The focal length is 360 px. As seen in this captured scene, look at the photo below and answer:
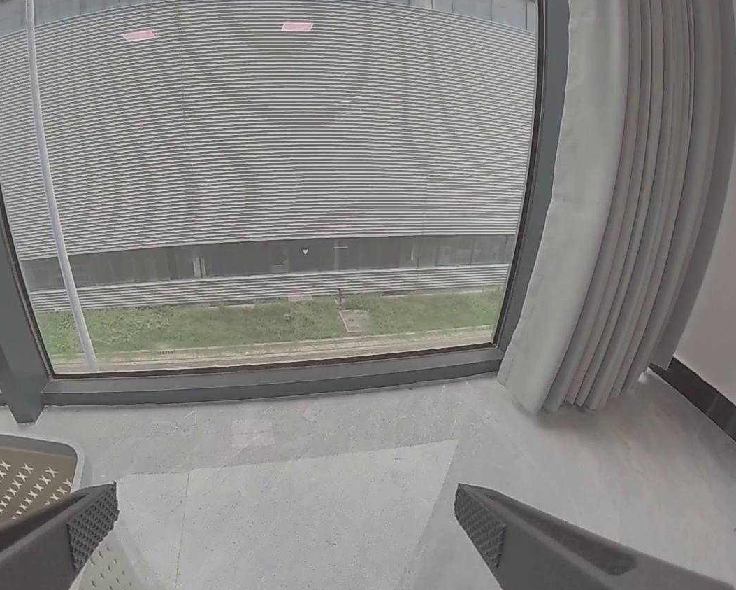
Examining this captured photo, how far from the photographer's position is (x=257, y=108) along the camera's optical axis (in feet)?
2.445

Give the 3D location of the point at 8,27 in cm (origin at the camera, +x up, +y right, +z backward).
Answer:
(64.0, -76.3, -44.7)

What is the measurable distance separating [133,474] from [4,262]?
2.049 feet

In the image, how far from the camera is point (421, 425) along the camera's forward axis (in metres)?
0.932

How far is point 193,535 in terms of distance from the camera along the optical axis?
0.553 m

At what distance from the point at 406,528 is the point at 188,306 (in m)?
0.735

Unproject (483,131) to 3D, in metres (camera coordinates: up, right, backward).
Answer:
(0.431, 0.323, -0.948)

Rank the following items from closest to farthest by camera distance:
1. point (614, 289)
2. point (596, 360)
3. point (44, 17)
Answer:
point (44, 17), point (614, 289), point (596, 360)

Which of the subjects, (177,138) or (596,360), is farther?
(596,360)

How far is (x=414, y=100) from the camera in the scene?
2.813 feet

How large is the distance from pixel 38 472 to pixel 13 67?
87.5 cm

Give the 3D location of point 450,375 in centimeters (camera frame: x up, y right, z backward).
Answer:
(-24.4, 25.9, -113.0)

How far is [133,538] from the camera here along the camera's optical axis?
51.0 cm

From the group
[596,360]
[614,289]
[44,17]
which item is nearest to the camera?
[44,17]

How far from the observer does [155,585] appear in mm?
443

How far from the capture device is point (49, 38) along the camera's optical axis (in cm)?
50.5

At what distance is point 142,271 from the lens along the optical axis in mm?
796

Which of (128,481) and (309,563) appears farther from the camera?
(128,481)

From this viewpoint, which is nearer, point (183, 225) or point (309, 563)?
point (309, 563)

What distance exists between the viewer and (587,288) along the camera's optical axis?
83.9cm

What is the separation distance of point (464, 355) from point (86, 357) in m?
1.154

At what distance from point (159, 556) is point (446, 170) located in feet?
3.577

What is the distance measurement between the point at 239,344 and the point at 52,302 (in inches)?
21.29
